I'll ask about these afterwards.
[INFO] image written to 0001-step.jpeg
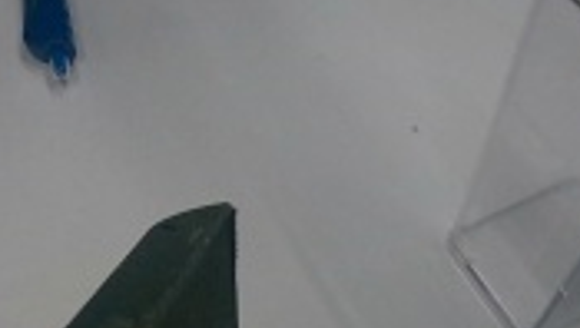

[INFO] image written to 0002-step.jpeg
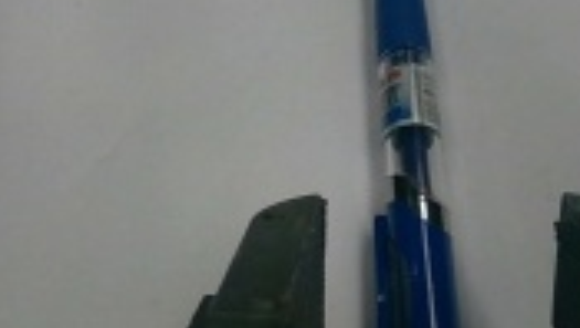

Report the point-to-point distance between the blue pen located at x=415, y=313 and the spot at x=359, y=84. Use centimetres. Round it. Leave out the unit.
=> 6
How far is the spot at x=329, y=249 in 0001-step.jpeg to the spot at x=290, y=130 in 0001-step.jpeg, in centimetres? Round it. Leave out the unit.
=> 5
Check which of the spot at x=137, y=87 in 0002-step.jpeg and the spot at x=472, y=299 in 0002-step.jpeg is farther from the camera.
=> spot at x=137, y=87 in 0002-step.jpeg
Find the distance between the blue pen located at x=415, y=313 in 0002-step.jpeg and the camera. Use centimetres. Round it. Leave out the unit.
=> 11
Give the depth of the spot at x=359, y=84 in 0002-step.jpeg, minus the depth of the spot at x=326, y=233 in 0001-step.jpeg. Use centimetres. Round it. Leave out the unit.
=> -6
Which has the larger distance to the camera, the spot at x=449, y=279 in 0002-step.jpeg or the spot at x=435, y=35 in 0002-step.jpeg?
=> spot at x=435, y=35 in 0002-step.jpeg
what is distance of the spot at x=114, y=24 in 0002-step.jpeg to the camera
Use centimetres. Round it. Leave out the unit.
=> 18
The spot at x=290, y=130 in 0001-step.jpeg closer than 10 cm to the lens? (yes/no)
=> no
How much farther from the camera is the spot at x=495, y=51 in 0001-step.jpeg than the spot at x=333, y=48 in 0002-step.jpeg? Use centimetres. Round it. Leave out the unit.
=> 11
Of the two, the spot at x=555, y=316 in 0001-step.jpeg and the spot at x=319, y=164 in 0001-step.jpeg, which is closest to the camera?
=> spot at x=555, y=316 in 0001-step.jpeg
